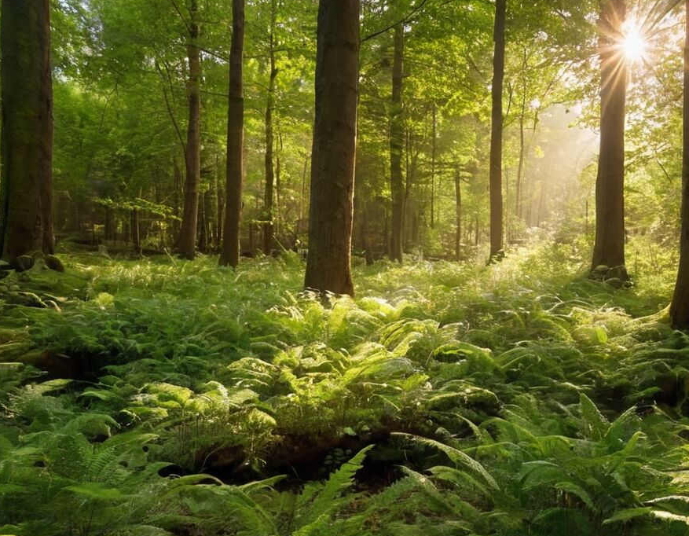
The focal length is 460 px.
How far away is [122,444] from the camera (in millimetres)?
2715

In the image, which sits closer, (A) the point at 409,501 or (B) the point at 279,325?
(A) the point at 409,501

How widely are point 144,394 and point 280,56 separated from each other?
48.7 ft

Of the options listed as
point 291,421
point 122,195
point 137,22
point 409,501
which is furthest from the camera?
point 122,195

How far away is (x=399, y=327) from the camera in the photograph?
5319mm

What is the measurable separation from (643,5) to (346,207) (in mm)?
9314

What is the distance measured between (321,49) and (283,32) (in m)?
8.93

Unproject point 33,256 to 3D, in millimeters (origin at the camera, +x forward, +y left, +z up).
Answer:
(8059, 5053, 160)

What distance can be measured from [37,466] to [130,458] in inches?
22.2

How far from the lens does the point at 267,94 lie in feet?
54.7

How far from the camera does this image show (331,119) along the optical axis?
21.9ft

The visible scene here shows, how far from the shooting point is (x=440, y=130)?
2427cm

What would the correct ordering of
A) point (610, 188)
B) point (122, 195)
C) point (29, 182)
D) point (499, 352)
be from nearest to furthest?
point (499, 352) → point (29, 182) → point (610, 188) → point (122, 195)

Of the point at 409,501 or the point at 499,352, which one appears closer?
the point at 409,501

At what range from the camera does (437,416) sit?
373cm

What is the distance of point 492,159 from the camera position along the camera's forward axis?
578 inches

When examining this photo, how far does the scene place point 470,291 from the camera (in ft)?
26.0

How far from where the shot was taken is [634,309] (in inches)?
269

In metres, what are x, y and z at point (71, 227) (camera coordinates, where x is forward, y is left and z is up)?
(37.65, 20.73, 2.98)

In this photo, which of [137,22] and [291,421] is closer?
[291,421]

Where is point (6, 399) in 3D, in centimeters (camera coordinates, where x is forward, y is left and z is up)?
(388, 268, -106)

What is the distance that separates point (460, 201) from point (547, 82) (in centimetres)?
1517

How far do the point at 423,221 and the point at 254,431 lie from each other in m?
26.7
